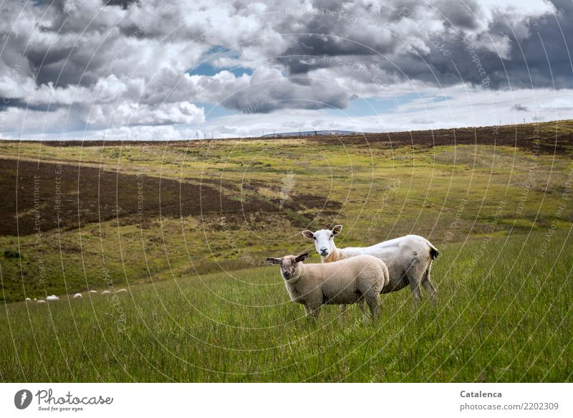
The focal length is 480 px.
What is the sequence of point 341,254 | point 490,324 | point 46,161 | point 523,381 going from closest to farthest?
point 523,381 → point 490,324 → point 341,254 → point 46,161

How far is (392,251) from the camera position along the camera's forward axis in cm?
1222

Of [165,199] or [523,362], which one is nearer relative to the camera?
[523,362]

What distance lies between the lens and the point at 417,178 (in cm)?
7675

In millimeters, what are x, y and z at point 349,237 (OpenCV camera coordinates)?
(6092, 2753, 45781)

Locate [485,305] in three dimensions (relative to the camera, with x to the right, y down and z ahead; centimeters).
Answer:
(379, 184, 905)

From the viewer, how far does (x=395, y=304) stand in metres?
10.7

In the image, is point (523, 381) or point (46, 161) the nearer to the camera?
point (523, 381)

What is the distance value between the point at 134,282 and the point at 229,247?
9995 millimetres

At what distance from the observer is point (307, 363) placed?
738 cm

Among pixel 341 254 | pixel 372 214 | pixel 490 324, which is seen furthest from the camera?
pixel 372 214

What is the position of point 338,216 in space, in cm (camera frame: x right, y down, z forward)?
(595, 82, 5459)

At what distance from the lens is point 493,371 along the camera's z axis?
6566 mm

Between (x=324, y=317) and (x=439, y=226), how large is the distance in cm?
4142

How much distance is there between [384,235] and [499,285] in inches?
1307

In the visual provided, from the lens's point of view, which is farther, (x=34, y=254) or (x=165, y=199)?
(x=165, y=199)

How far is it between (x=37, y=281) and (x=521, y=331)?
3963 centimetres

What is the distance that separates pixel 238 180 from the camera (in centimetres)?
7469

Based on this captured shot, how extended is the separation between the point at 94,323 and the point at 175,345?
5.76 metres

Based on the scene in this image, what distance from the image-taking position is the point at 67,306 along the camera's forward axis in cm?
2217

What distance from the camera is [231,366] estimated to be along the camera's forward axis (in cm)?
767

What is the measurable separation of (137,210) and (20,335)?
41.2 m

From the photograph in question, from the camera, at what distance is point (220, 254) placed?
43.9 m
